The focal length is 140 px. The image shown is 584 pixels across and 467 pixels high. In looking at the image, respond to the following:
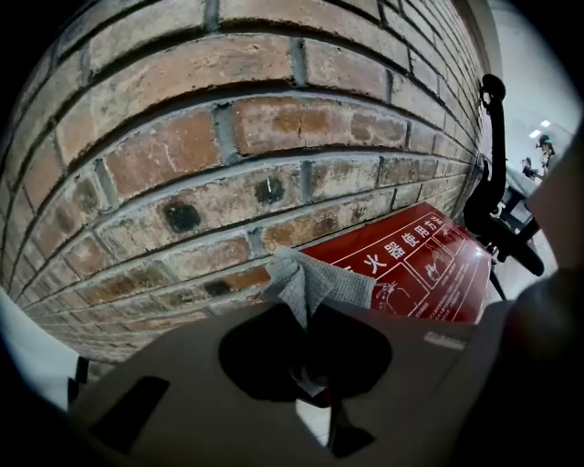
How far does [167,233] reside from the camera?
10.8 cm

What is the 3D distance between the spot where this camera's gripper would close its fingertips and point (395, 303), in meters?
0.087

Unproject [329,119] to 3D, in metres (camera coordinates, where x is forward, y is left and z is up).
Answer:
(0.108, -0.034, 0.107)

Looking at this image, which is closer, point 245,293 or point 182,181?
point 182,181

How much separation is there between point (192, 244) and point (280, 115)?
15.0 centimetres

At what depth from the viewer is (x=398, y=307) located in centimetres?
9.8

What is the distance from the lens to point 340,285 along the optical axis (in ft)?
0.388

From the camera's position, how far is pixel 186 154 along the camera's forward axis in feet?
0.274

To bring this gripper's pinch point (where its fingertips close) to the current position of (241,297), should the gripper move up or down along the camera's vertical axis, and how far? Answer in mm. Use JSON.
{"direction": "down", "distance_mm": 54}

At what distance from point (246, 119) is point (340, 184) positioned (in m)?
0.119

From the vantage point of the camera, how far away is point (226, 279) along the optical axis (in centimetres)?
17.0

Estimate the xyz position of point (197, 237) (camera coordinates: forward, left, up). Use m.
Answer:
(0.126, 0.100, -0.006)

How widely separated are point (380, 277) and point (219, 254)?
0.574ft

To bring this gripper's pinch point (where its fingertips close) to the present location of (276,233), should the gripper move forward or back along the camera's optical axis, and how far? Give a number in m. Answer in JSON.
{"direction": "forward", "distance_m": 0.049}

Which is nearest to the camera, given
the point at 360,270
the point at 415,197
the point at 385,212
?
the point at 360,270

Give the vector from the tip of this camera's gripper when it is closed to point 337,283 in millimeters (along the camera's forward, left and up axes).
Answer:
(9, -31, 6)

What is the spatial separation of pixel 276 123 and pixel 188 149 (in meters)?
0.073

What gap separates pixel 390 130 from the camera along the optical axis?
0.444 feet

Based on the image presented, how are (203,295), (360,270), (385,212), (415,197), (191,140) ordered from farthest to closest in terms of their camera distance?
1. (415,197)
2. (385,212)
3. (203,295)
4. (360,270)
5. (191,140)

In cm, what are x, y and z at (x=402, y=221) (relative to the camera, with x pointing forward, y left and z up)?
(18.6, -17.2, 1.7)

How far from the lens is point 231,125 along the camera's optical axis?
0.280 ft

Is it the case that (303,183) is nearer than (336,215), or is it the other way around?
(303,183)

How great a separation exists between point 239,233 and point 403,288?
179 mm

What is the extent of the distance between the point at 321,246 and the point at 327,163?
92mm

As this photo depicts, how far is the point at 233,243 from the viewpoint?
0.476 feet

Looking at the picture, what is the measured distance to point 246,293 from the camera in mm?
201
